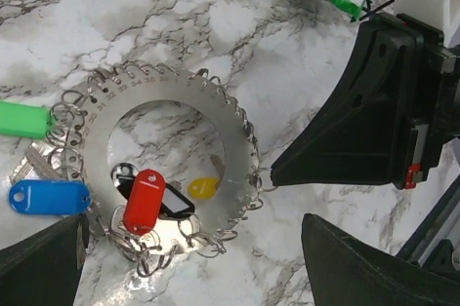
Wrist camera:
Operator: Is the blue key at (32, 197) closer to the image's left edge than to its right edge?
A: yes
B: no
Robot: A
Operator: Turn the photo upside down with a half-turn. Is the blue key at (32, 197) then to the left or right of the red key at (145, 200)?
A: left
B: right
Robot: B
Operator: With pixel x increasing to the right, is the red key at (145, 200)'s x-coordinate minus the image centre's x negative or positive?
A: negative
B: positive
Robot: A
